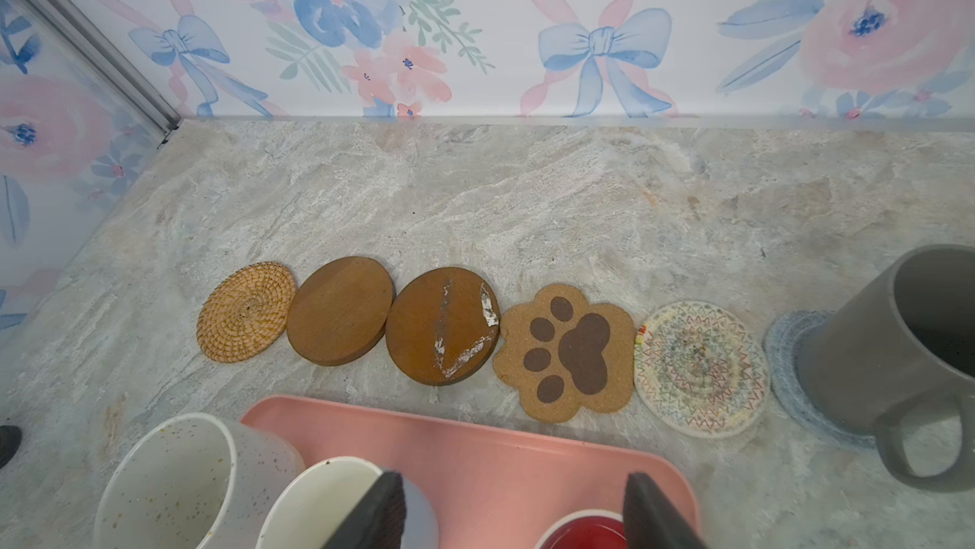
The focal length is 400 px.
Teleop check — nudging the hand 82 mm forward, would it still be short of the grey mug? Yes.
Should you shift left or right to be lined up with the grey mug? The side of the gripper that the grey mug is on is the right.
